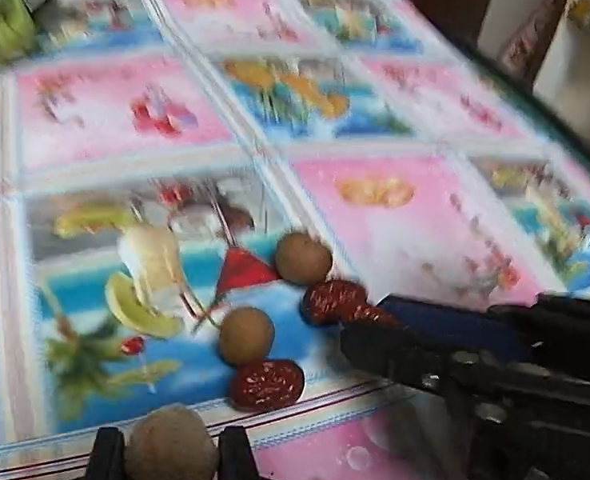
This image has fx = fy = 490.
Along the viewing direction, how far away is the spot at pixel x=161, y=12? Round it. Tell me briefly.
Around 17 in.
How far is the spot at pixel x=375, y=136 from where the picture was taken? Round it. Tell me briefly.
About 13 in.
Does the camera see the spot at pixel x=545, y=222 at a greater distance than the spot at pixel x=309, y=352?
Yes
